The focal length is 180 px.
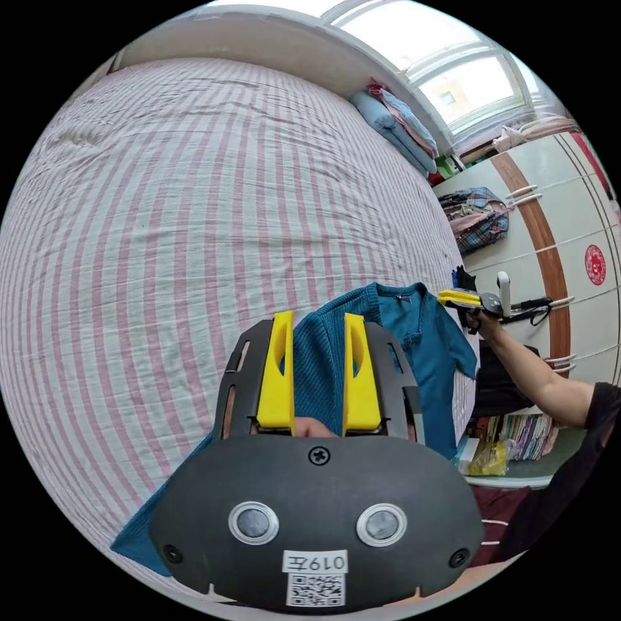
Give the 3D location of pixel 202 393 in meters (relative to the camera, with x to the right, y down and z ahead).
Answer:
(-0.116, 0.083, 0.160)

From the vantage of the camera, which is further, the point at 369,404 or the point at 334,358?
the point at 334,358

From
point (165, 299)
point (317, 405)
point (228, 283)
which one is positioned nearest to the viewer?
point (165, 299)

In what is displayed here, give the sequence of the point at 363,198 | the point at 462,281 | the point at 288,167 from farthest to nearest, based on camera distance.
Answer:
the point at 462,281 > the point at 363,198 > the point at 288,167

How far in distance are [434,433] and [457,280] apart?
0.61 metres

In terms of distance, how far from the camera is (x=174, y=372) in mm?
148

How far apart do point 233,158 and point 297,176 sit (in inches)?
4.54

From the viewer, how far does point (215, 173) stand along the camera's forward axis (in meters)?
0.19

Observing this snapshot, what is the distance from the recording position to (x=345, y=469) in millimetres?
42

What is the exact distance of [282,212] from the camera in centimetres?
24.5

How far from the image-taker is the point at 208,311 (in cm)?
17.8

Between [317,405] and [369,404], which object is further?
[317,405]

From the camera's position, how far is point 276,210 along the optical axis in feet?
0.79

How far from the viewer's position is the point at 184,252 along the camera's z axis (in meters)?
0.17

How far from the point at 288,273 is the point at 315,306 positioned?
0.06m

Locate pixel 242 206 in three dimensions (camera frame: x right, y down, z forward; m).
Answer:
(-0.097, -0.145, 0.211)

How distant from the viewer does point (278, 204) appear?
243mm

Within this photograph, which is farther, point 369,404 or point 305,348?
point 305,348

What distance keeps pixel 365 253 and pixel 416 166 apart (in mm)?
1059

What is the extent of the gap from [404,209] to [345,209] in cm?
30.9

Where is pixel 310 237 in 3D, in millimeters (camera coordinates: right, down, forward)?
(-6, -117, 267)

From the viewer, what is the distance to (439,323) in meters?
0.47

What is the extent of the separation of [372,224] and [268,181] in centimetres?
23.5
